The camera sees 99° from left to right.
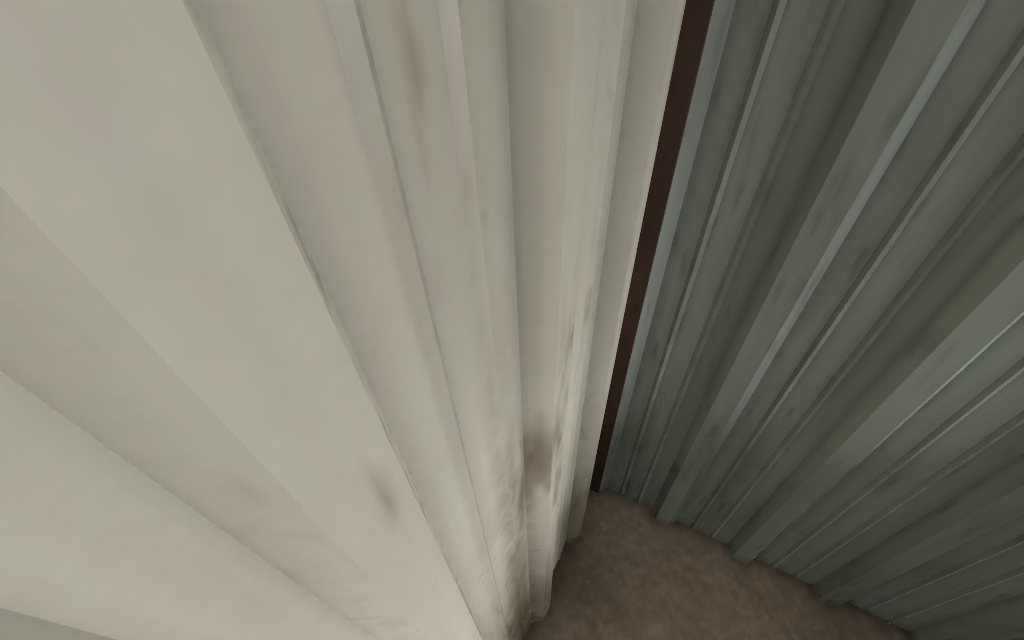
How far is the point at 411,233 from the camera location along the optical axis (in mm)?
168

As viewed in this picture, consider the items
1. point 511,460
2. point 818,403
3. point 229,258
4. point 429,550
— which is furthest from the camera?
point 818,403

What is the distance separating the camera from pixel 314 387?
0.390 feet

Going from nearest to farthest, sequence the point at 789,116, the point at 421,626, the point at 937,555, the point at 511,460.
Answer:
1. the point at 421,626
2. the point at 511,460
3. the point at 789,116
4. the point at 937,555

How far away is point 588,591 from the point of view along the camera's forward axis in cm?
104.3

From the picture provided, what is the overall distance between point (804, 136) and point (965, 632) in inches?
40.78

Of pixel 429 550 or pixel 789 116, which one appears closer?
pixel 429 550

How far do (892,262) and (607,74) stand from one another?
17.45 inches

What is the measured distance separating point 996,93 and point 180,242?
23.85 inches

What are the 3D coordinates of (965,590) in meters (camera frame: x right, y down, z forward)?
(0.825, 0.492, 0.798)

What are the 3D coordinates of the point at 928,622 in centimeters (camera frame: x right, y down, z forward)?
(86.5, 62.8, 91.1)

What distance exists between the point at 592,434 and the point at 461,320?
1.861 ft

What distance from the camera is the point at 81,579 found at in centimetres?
10.5

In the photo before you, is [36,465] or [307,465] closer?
[36,465]

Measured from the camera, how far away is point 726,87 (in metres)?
0.48

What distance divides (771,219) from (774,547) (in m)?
0.84

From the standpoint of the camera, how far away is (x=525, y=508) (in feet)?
1.77

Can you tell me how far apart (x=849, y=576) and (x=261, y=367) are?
1228 mm

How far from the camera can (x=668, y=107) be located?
49.8 centimetres

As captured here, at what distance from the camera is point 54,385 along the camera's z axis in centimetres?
8.4

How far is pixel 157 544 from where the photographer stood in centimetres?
11.9

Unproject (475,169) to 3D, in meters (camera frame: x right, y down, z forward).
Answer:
(-0.016, -0.067, 0.194)

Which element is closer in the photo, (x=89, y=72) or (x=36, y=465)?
(x=89, y=72)
